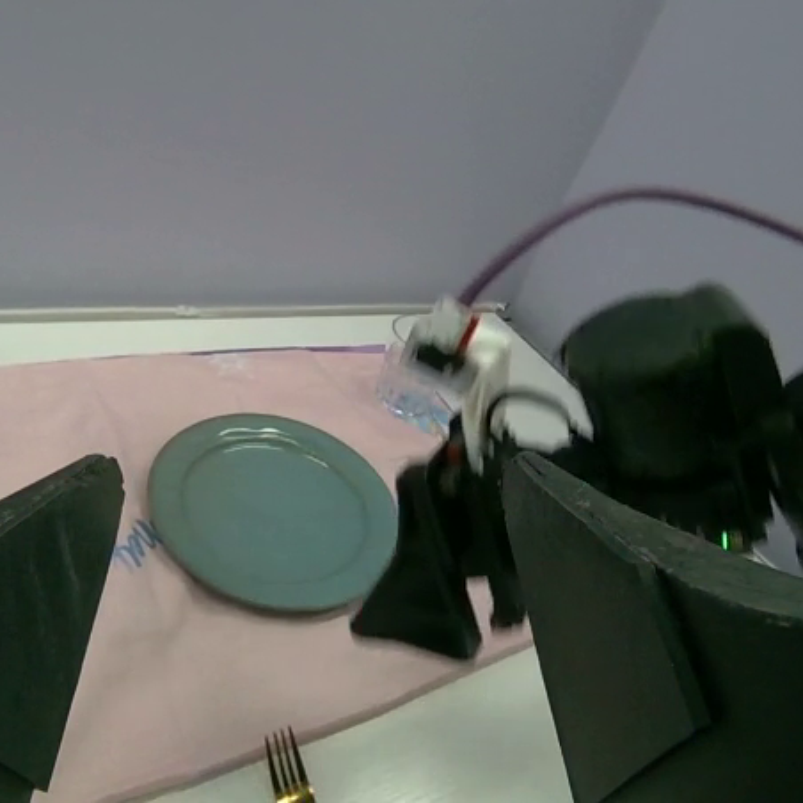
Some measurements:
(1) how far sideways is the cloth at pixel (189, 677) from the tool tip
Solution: 95 mm left.
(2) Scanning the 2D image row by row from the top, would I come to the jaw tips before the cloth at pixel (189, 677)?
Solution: Yes.
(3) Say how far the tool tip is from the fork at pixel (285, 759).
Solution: About 369 mm.
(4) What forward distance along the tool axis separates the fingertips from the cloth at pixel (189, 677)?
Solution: About 60 mm.
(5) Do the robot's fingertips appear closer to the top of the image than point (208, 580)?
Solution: Yes.
